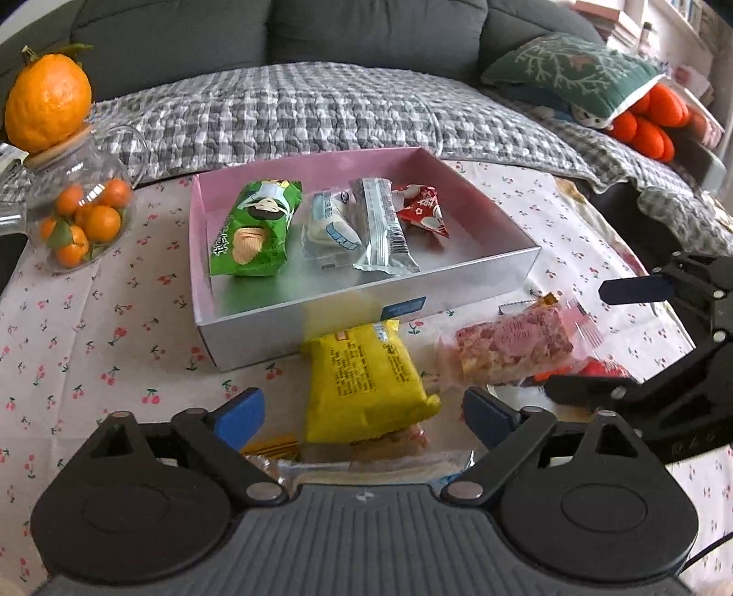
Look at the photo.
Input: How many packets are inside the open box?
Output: There are four packets inside the box.
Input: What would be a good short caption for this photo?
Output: Robot gripper sorting snacks on a table
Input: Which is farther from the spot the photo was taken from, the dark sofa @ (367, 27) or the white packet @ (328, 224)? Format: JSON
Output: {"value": "dark sofa"}
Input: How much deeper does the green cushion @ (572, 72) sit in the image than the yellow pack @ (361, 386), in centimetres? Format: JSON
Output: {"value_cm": 36.7}
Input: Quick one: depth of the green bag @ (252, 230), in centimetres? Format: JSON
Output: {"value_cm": 23.4}
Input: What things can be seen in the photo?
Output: Snack packets, open box, glass jug, orange fruit, patterned tablecloth, sofa, checked cover, cushion, black gripper
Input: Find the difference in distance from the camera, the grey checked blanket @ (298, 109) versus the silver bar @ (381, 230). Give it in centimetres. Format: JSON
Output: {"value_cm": 11.0}
